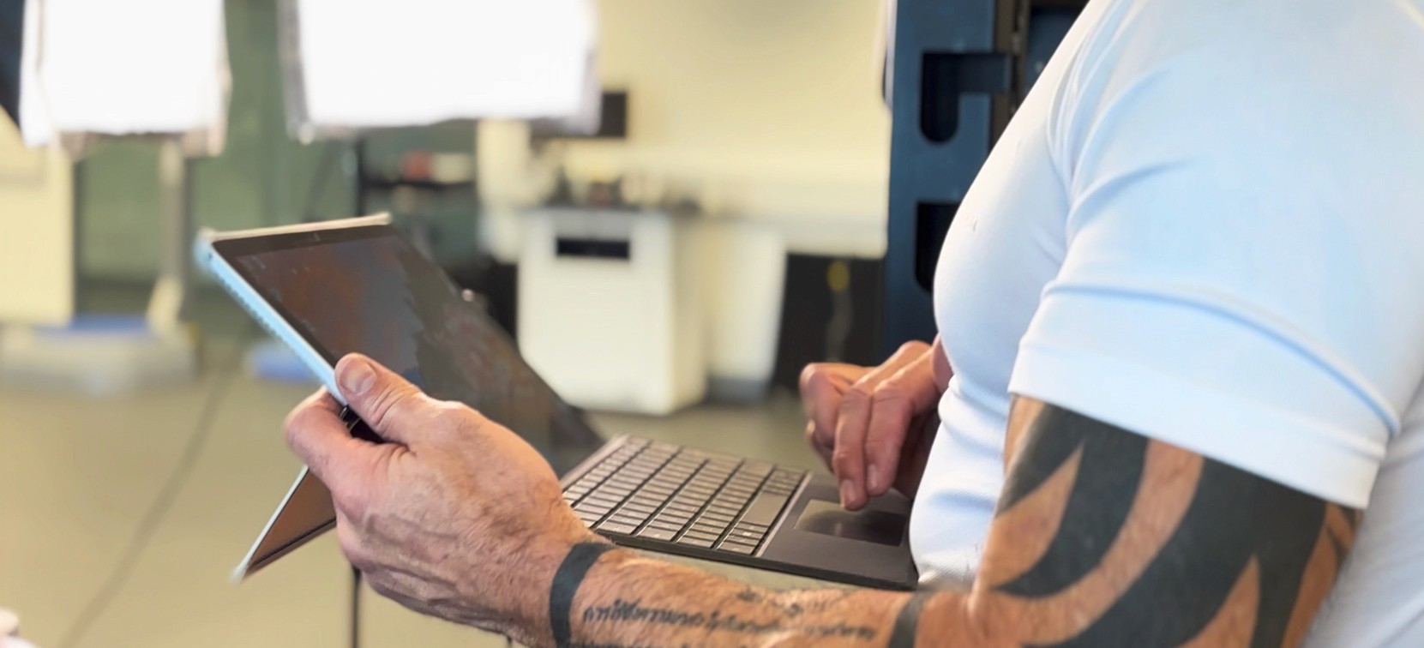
* **the tablet z-depth:** 89.0 centimetres.
* **Euclidean the detachable keyboard near (681, 495)–the tablet near (386, 327):** 18.4 centimetres.
* **range the spot at (958, 122) to the spot at (1417, 322):** 37.8 centimetres.
* **estimated 3D distance, the spot at (1134, 513) to the spot at (347, 432):** 36.6 centimetres.
* **the spot at (1417, 322) camera range:** 60.6 centimetres.
* **measured depth of the detachable keyboard:** 94.2 centimetres.
